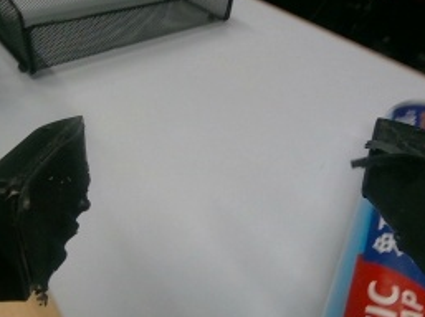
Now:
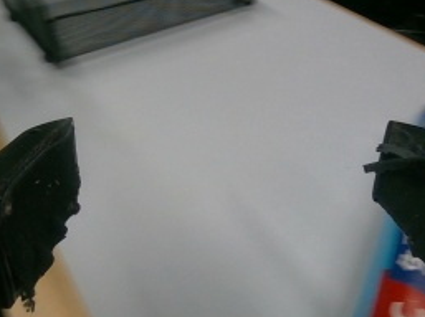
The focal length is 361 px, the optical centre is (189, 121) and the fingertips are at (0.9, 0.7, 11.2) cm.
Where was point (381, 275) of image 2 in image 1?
[356, 259]
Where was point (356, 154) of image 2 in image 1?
[330, 155]
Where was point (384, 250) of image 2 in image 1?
[359, 238]
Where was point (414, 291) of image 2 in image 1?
[387, 270]
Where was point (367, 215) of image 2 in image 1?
[342, 213]
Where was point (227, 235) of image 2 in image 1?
[205, 234]
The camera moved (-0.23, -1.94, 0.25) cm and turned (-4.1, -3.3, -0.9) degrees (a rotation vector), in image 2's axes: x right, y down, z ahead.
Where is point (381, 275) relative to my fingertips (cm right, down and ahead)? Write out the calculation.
In image 1: (356, 259)
Lens distortion: small
With the camera's turn undone = (356, 259) rotated by (4.1, 3.3, 0.9) degrees = (375, 236)
Shift in y = 236 − 275 = -39 px
Pixels from centre = 236 − 121 = 115 px
Depth = (focal length × move down − pixels from centre × move ahead) ÷ shift = (361 × (-1.94) − 115 × 0.25) ÷ (-39) = (-700.34 − 28.75) ÷ (-39) = -729.09 ÷ (-39) = 18.7 cm
Right of the camera ≈ 10.1 cm
Down from the camera ≈ 8.1 cm
Offset = (right, down, depth) − fingertips = (10.1, 8.1, 18.7) − (0.9, 0.7, 11.2) = (9.2, 7.4, 7.5) cm
Is that point where the fingertips would close? no
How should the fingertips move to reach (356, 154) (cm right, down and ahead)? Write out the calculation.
In image 1: (330, 155)
Lens distortion: small
With the camera's turn undone = (330, 155) rotated by (4.1, 3.3, 0.9) degrees = (353, 132)
Shift in y = 132 − 154 = -22 px
Pixels from centre = 132 − 121 = 11 px
Depth = (focal length × move down − pixels from centre × move ahead) ÷ shift = (361 × (-1.94) − 11 × 0.25) ÷ (-22) = (-700.34 − 2.75) ÷ (-22) = -703.09 ÷ (-22) = 32.0 cm
Right of the camera = (x − centre x) × depth ÷ focal length = (356 − 189) × 32.0 ÷ 361 = 14.8 cm
Down from the camera = (y − centre y) × depth ÷ focal length = (154 − 121) × 32.0 ÷ 361 = 2.9 cm
Offset = (right, down, depth) − fingertips = (14.8, 2.9, 32.0) − (0.9, 0.7, 11.2) = (13.9, 2.2, 20.8) cm
Is that point where the fingertips would close? no
